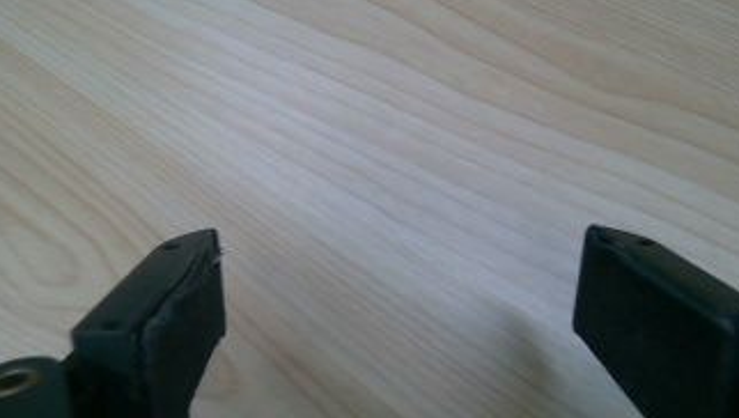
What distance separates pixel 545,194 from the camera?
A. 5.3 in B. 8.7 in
A
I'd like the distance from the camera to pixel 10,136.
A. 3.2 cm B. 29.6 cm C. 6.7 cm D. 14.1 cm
D
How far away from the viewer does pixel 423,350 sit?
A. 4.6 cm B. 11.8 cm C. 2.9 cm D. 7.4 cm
B
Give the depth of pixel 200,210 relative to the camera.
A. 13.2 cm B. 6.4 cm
A
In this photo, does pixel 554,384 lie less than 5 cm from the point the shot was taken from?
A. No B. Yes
A
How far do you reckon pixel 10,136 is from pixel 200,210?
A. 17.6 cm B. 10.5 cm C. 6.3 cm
C
